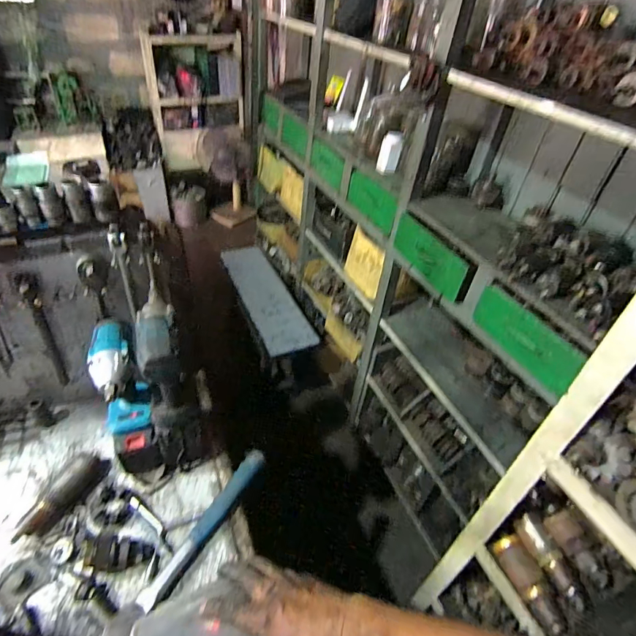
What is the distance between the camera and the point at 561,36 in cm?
80.1

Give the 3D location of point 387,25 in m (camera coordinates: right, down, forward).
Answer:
(0.195, -0.829, 1.099)

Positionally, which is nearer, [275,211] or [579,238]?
[579,238]

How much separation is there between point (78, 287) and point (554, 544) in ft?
3.059

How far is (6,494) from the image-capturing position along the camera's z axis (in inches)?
27.78

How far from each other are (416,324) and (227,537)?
3.060ft

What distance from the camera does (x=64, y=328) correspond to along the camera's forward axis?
0.730m

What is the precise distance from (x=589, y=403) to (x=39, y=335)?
86.9cm

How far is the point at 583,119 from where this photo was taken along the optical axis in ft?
2.235

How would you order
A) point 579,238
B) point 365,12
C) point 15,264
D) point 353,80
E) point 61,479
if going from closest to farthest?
point 15,264
point 61,479
point 579,238
point 365,12
point 353,80

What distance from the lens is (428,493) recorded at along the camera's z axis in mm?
1498

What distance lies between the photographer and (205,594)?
1.781 feet

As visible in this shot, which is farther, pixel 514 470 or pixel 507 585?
pixel 507 585

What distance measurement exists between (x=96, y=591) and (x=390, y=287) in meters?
1.053

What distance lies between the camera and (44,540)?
666 mm

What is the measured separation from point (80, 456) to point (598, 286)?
1.027 m

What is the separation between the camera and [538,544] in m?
0.774

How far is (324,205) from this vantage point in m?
1.745

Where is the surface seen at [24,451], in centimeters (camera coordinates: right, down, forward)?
(-55.4, 24.8, 75.7)

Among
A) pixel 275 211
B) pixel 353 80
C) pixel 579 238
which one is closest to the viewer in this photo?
pixel 579 238

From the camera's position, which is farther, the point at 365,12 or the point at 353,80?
the point at 353,80

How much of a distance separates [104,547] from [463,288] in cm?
88.2

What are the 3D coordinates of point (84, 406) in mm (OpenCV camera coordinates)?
(-482, 178, 828)
